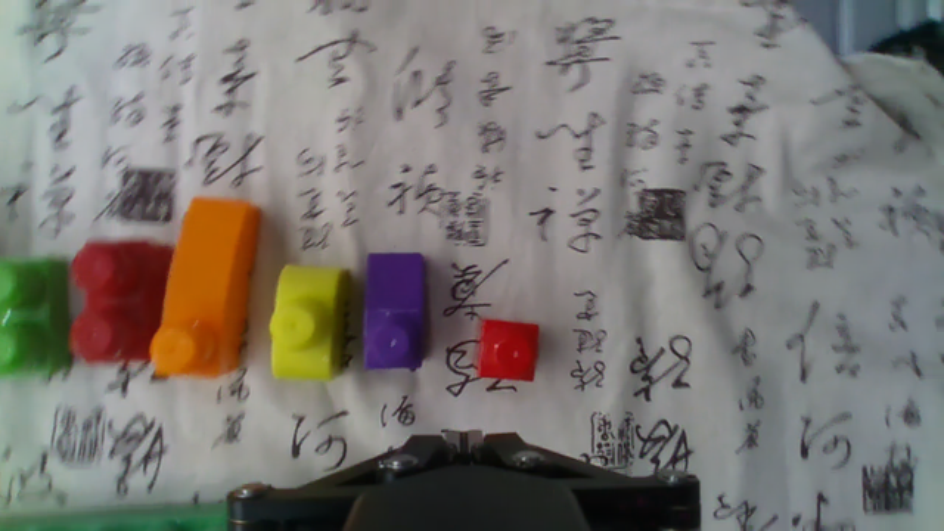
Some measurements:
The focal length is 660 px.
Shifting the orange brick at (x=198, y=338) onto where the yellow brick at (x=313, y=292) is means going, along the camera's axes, 52 mm right, 21 mm up and 20 mm forward.
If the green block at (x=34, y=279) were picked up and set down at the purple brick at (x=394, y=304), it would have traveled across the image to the right.
